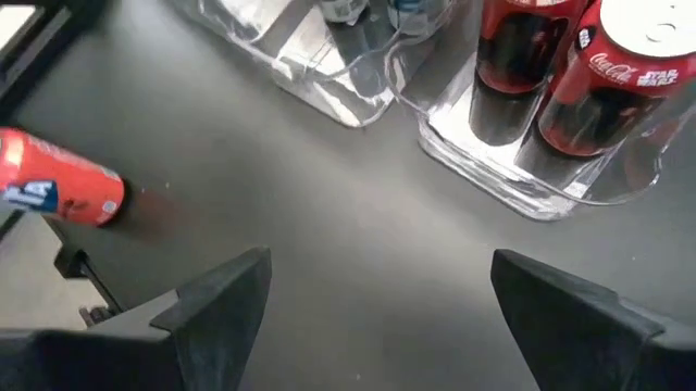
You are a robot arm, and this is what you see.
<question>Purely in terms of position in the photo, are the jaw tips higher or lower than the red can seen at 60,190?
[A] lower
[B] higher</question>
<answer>A</answer>
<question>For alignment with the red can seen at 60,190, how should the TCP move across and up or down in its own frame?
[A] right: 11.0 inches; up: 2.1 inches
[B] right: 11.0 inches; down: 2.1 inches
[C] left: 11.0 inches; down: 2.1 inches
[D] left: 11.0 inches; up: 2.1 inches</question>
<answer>C</answer>
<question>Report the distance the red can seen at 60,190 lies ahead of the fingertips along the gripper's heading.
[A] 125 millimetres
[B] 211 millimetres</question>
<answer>B</answer>
